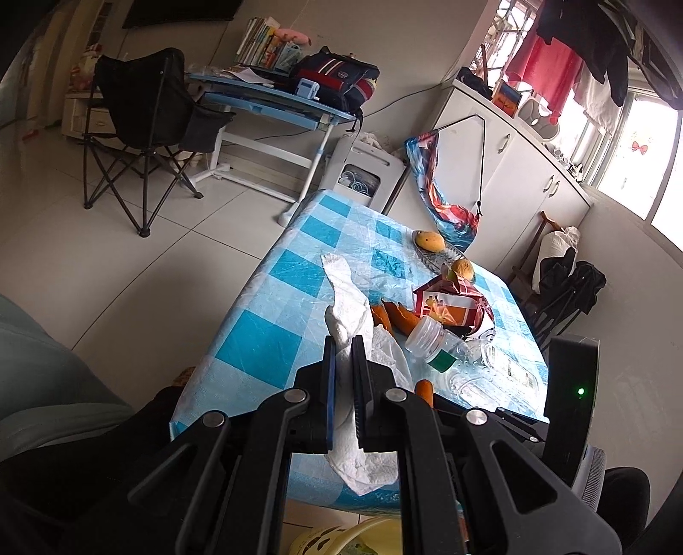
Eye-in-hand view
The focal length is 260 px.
Can you tell if the point at 528,217 is more than 60cm away from the camera? Yes or no?
Yes
Say how far the point at 254,59 is from the point at 270,71. Answer in cm.
About 12.3cm
Where along the depth axis is the point at 372,71, counting from the camera? Answer in cm.
About 89.5cm
How far is it from the point at 372,71 over to the point at 528,217? Answer in cm.
About 114.3cm
Tell me the distance from the viewpoint to the point at 345,362. Answer in cm.
About 10.3cm
Next: the point at 254,59 or the point at 150,388, which is closer to the camera?
The point at 150,388
